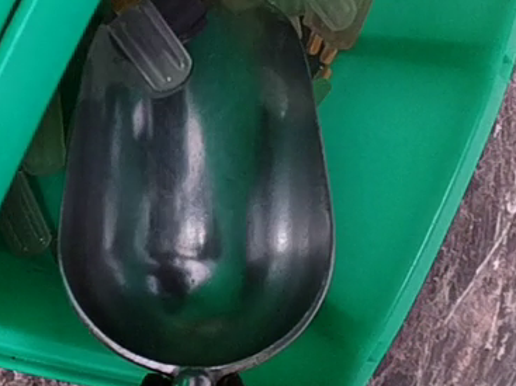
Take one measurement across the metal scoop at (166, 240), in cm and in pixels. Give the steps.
Real span ≈ 5.7 cm
Opposite edges: (60, 258), (331, 213)
Span in pixels = √((331 − 60)² + (258 − 213)²) = 275 px
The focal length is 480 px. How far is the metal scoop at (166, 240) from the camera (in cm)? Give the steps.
Depth = focal length × real span ÷ span in pixels = 480 × 5.7 ÷ 275 = 9.9 cm
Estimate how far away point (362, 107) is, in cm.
15.8
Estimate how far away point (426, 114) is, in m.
0.14
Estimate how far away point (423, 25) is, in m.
0.14
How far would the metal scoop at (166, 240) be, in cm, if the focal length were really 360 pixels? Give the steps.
Depth = focal length × real span ÷ span in pixels = 360 × 5.7 ÷ 275 = 7.5 cm
